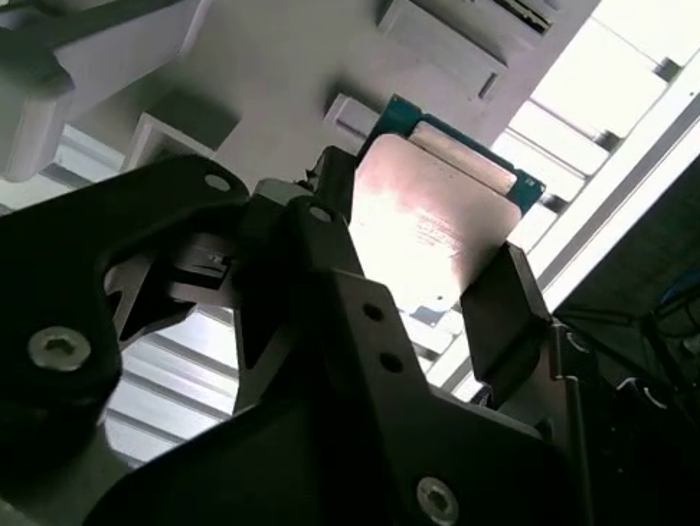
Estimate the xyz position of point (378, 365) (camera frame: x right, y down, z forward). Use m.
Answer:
(0.004, 0.014, 0.080)

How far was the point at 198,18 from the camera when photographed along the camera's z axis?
0.249 meters

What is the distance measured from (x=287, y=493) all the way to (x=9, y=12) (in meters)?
0.246

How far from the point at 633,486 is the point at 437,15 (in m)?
0.211

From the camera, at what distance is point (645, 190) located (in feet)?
0.916

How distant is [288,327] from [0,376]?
0.149 ft

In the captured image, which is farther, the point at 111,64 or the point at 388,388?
the point at 111,64

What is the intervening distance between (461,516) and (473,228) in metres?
0.092

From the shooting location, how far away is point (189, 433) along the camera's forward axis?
401 millimetres

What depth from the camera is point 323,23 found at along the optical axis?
0.812ft

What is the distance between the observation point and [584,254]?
301 mm

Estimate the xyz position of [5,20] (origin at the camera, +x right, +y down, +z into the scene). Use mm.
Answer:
(-137, -96, 230)

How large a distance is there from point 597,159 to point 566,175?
1.6cm

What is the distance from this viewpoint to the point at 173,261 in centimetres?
10.8

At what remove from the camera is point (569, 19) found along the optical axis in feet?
0.776

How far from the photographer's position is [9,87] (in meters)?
0.130

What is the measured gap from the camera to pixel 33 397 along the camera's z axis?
0.063 meters

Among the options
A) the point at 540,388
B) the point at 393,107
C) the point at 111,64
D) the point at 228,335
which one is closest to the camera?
the point at 540,388

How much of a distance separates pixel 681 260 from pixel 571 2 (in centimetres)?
118.8

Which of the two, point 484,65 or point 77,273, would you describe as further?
point 484,65

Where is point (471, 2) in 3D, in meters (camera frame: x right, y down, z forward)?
(0.051, -0.110, 0.236)

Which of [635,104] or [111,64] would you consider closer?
[111,64]

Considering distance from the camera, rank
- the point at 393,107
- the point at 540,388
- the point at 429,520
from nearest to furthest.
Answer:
the point at 429,520
the point at 540,388
the point at 393,107
